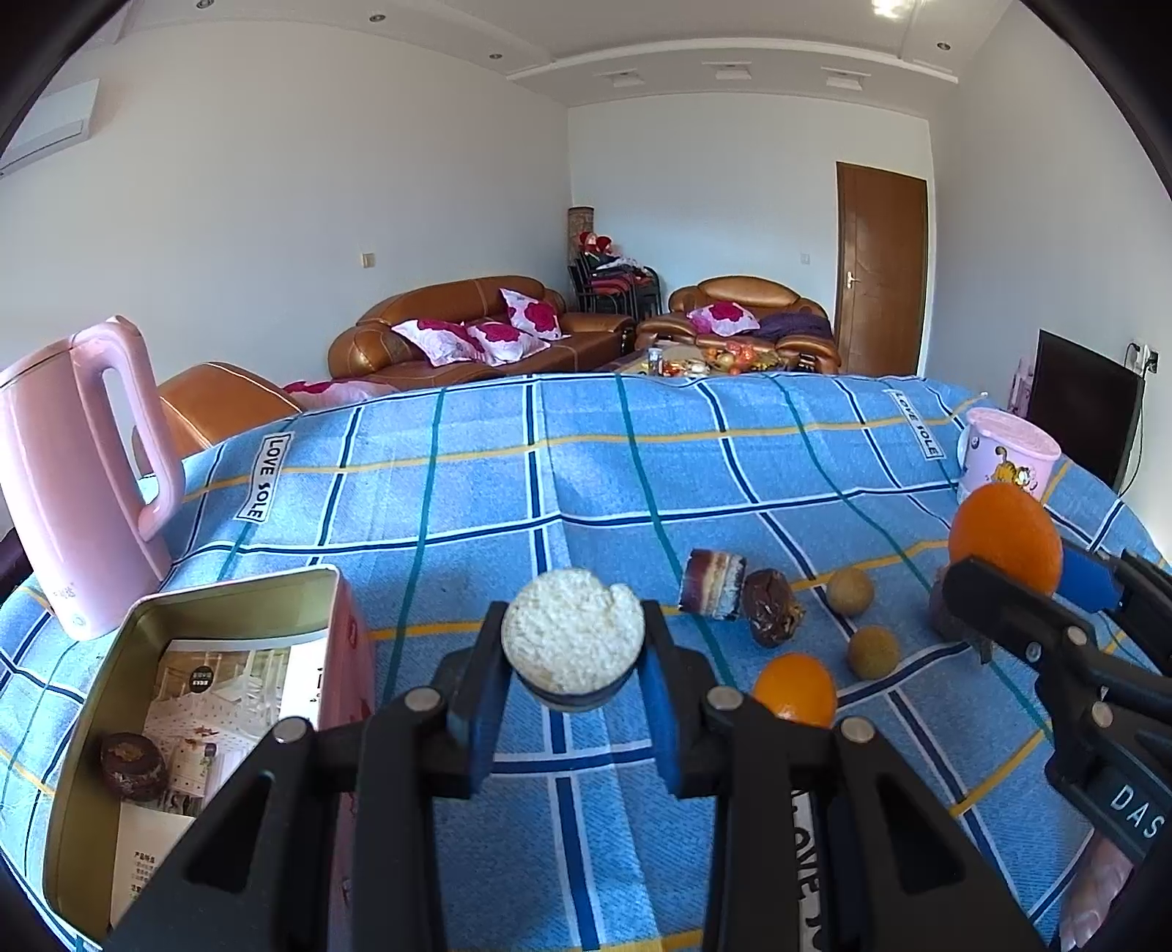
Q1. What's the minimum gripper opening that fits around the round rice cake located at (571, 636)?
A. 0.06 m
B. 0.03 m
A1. B. 0.03 m

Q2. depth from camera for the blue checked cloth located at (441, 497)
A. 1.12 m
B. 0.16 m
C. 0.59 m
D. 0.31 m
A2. D. 0.31 m

